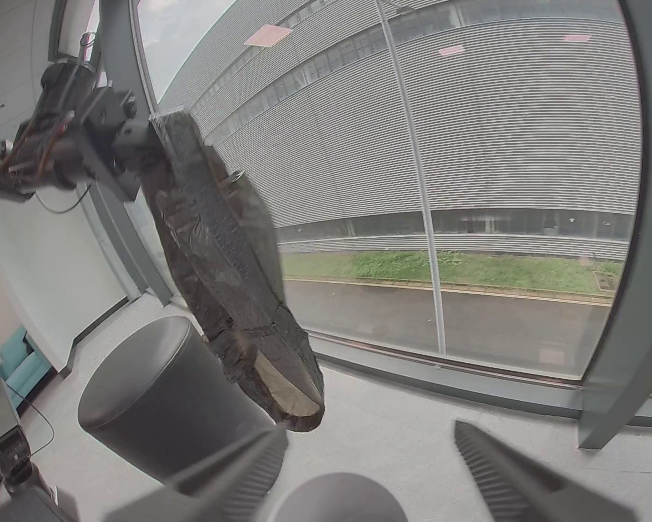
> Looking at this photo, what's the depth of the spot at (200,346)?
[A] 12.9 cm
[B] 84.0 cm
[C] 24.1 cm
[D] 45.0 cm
D
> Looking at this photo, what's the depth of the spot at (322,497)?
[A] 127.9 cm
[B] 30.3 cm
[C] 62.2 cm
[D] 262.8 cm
B
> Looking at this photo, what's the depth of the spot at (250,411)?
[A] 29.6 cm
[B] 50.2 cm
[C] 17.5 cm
B
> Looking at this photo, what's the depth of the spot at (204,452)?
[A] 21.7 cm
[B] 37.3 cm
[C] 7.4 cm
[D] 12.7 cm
B
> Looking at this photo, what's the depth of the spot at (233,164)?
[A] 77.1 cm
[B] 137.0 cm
A
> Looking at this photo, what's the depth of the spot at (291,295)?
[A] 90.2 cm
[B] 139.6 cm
A
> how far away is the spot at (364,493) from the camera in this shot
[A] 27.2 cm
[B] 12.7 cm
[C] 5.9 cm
A
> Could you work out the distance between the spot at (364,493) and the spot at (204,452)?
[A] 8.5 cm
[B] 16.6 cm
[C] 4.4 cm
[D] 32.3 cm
D
